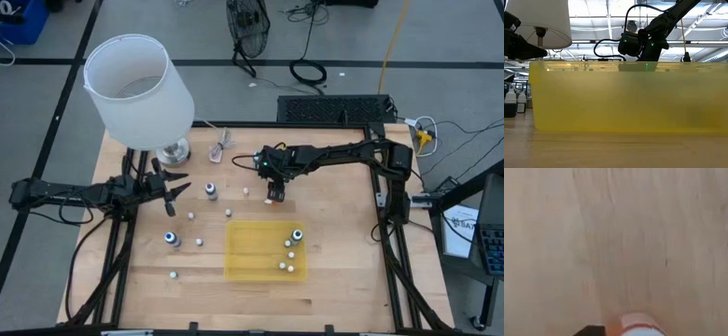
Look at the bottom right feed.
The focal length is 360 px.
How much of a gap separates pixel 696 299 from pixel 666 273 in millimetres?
14

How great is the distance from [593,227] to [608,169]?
2.0 cm

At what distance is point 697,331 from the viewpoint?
0.397ft

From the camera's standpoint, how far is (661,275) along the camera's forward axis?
122mm

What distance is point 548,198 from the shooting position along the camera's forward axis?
12.4 cm

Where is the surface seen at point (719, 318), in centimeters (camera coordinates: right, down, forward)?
(3.6, 2.3, 12.1)

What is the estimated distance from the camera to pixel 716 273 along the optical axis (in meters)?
0.122

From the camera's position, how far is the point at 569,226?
4.85 inches

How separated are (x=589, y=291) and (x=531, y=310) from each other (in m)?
0.020

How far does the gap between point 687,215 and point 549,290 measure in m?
0.054

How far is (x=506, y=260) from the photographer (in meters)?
0.122

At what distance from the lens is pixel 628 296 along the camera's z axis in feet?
0.399

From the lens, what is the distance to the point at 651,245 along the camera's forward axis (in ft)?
0.403

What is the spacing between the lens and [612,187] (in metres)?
0.124

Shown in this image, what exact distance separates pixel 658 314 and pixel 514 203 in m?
0.061

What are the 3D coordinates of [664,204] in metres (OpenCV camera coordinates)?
(0.017, -0.016, 0.124)

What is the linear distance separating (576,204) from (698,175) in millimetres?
43

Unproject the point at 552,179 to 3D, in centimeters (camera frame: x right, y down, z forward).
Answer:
(-2.1, -2.4, 12.4)
